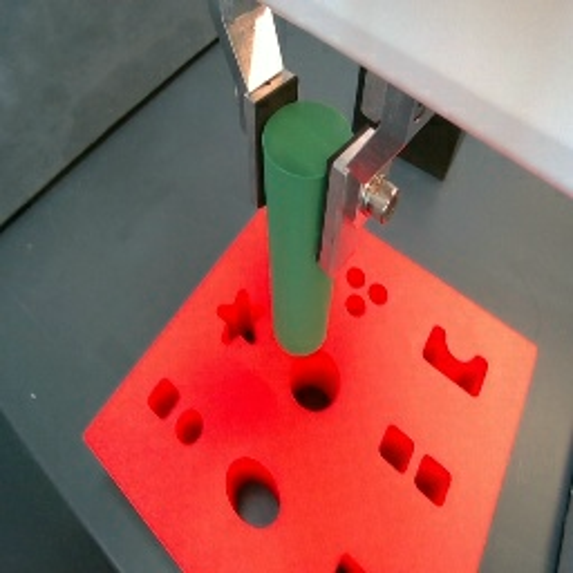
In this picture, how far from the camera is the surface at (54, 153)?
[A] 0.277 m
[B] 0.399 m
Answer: B
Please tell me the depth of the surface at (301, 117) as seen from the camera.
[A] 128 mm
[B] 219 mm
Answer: A
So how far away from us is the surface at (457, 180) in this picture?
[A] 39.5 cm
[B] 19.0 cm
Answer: A
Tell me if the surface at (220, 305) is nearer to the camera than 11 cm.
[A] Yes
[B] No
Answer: B
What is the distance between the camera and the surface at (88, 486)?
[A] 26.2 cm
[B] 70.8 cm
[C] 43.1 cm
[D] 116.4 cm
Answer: A
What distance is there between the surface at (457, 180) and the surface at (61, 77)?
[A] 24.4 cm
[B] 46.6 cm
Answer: B
